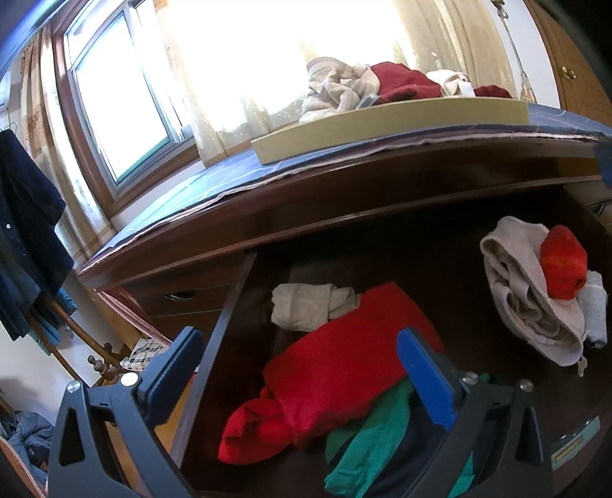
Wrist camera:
### How far does the camera sit from the red garment at pixel x=344, y=368, in cm? Reply in plain English.
About 15.2 cm.

### Depth estimate for the spot at pixel x=273, y=231, please. Give it in cm. Reply in plain English.
It's about 21.0 cm away.

### Estimate the distance between the camera and the spot at pixel x=305, y=162. Give it in cm. Reply in plain English.
I'd say 17.6 cm.

### What is the distance between the red garment at pixel x=344, y=368 and the spot at pixel x=461, y=282, measured point to point, in cm? Reply in plain English.
Just about 16.8 cm.

### Would you say the spot at pixel x=461, y=282 or the spot at pixel x=399, y=224 is farther from the camera? Reply in plain English.
The spot at pixel x=399, y=224 is deeper.

### For the log: distance between the spot at pixel x=305, y=162 and the spot at pixel x=433, y=400, in cm? Reply in plain English.
I get 17.7 cm.

### Which is at a greater distance from the camera, the spot at pixel x=433, y=400 or the spot at pixel x=127, y=231? Reply in plain English.
Farther: the spot at pixel x=127, y=231

### Distance, the spot at pixel x=127, y=231 to the spot at pixel x=399, y=224, in cm? Reply in plain English.
Around 43.7 cm, point to point.

